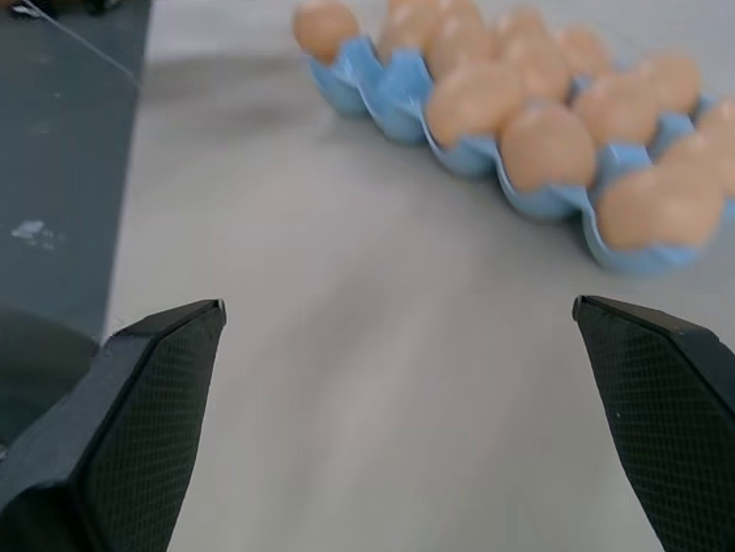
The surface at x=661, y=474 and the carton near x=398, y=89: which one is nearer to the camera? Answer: the surface at x=661, y=474
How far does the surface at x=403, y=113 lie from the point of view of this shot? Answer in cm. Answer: 25.7 centimetres
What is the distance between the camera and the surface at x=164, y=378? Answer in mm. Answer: 73 millimetres
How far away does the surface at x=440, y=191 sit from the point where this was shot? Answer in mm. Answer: 266 millimetres
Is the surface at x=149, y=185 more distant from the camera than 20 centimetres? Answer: yes
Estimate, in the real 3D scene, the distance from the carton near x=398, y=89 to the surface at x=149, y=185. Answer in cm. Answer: 14.3 centimetres
